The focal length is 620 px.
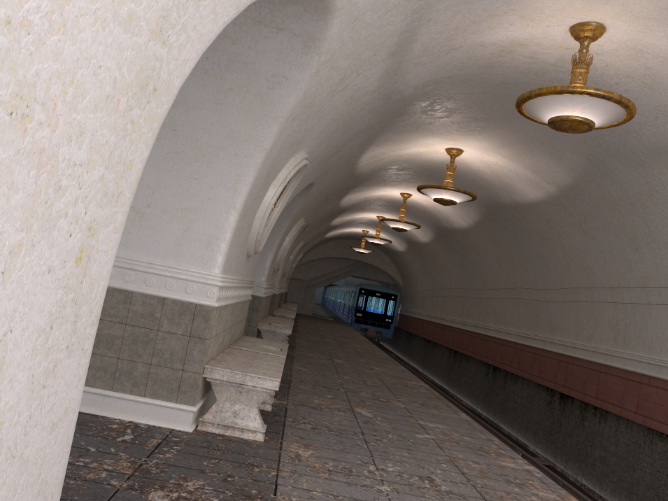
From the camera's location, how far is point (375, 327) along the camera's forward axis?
3002 centimetres

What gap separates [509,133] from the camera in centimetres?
896

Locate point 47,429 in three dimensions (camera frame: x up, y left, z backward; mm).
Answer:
(-528, 841, -1807)

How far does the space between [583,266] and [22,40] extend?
416 inches

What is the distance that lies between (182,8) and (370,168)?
9749 millimetres

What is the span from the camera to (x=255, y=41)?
13.3 feet

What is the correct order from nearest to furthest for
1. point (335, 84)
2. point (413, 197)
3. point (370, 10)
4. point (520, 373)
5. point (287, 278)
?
point (370, 10) → point (335, 84) → point (520, 373) → point (413, 197) → point (287, 278)

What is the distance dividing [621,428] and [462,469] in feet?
17.0

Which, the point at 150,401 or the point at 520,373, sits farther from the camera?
the point at 520,373

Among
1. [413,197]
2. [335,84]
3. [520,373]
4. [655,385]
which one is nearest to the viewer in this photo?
[335,84]

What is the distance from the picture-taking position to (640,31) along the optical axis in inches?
215

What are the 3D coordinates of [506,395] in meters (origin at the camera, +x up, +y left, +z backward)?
(-3.31, -3.93, -14.15)

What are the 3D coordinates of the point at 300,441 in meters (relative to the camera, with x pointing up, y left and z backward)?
(-1.58, 0.28, -5.11)

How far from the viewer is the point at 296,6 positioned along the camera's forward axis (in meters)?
3.65

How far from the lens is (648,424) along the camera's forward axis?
27.6 ft

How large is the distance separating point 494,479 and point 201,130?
3649 mm

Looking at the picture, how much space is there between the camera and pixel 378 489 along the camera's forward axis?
4.20m

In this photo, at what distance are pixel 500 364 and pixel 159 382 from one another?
448 inches

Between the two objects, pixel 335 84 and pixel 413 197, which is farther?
pixel 413 197

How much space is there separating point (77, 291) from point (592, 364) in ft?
32.8

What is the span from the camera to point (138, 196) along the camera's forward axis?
4.81 meters

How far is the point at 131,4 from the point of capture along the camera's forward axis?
62.2 inches

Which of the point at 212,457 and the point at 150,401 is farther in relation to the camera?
the point at 150,401
